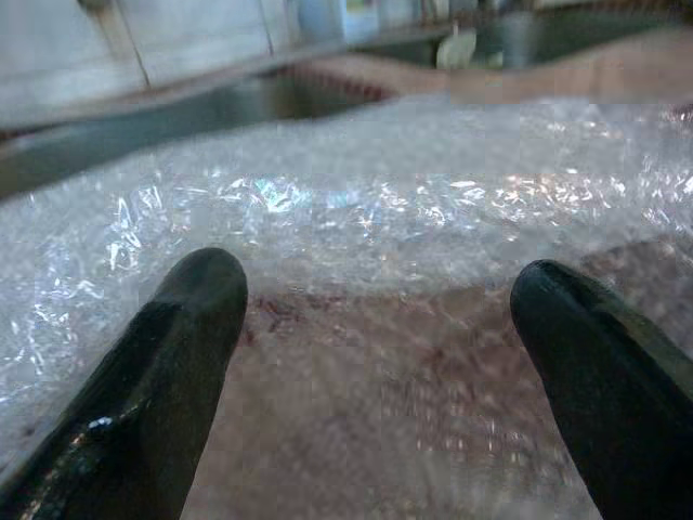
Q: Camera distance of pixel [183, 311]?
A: Looks like 73 mm.
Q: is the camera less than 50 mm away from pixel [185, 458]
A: Nope.
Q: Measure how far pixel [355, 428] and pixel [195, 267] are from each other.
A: Close to 123 mm.
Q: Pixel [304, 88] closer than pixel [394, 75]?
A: Nope.
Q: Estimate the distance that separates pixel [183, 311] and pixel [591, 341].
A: It comes to 70 mm.
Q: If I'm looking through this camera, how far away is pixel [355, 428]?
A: 186 mm or so.
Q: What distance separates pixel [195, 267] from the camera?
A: The camera is 91 mm from pixel [195, 267].
